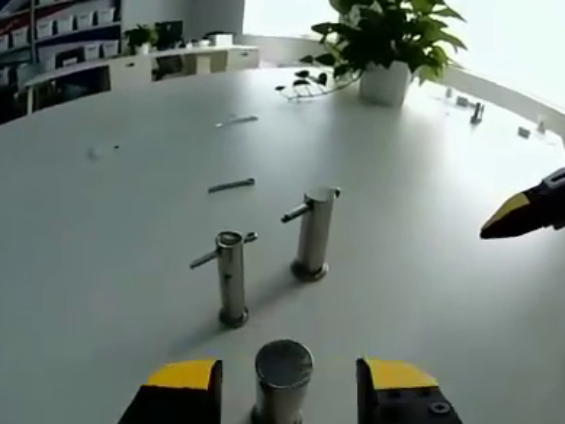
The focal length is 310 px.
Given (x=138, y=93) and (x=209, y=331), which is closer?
(x=209, y=331)

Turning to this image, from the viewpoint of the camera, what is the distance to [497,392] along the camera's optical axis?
5.32 inches

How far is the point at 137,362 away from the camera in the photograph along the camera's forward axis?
148mm

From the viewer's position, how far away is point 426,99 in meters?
0.986

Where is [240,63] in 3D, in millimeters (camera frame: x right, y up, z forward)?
(-453, 1616, 3041)

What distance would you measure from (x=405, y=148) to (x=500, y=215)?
0.313 m

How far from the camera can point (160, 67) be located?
3750mm

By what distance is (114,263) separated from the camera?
8.39 inches

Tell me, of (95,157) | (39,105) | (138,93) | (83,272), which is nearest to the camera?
(83,272)

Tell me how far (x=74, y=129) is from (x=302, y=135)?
447 mm

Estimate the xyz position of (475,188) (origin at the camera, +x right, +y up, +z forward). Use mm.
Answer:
(278, 38, 380)

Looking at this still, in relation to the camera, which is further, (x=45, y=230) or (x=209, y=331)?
(x=45, y=230)

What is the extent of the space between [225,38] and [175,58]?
0.871m

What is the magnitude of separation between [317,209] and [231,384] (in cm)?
11.3

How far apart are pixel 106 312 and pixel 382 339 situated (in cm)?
18.2

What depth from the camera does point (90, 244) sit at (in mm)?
228

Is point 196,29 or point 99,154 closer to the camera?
point 99,154

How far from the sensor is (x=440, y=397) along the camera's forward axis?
2.97 inches

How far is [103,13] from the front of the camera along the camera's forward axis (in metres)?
3.639

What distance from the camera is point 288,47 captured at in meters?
3.345

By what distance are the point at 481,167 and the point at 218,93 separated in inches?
24.19

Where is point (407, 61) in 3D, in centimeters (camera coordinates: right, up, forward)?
(29.6, 36.3, 63.1)

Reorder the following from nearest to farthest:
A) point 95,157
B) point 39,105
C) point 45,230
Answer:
point 45,230 < point 95,157 < point 39,105
